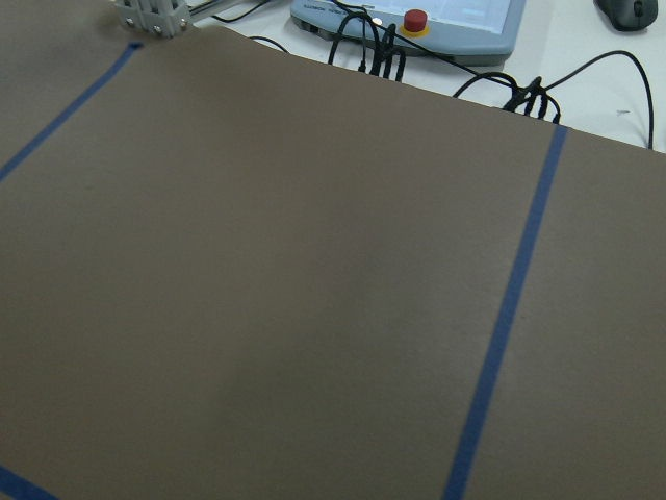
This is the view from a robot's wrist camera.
Prompt: Depth of the spot at pixel x=463, y=36 minus depth of the spot at pixel x=495, y=219?
Response: It's 23.0 cm deeper.

Prompt: Work out how far the spot at pixel x=318, y=242 is from the camera's viewpoint.
Response: The spot at pixel x=318, y=242 sits about 33.7 cm away.

Prompt: the spot at pixel x=506, y=93 vs the spot at pixel x=384, y=160, which is further away
Response: The spot at pixel x=506, y=93 lies farther out.

Prompt: Between the spot at pixel x=258, y=78 and the spot at pixel x=626, y=319, which is further from where the shot was taken?
Response: The spot at pixel x=258, y=78, it's more distant.

